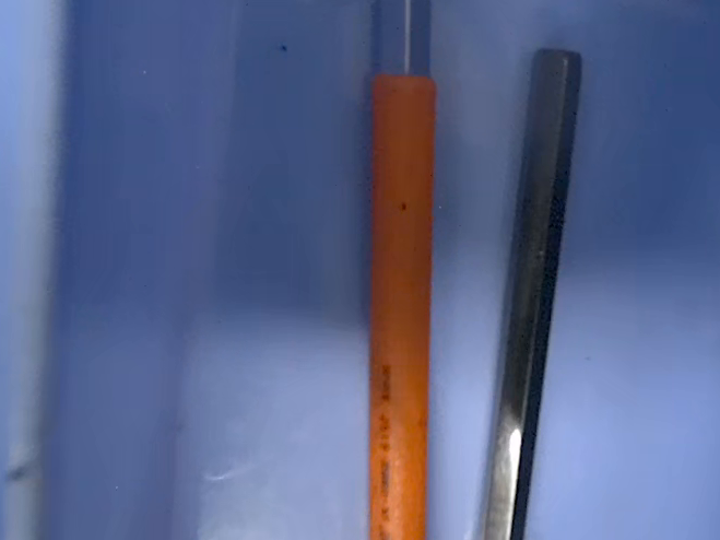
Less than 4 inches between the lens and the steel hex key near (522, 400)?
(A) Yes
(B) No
B
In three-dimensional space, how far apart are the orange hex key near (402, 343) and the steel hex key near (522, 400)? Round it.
1 inch.
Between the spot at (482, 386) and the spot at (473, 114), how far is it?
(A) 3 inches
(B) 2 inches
B
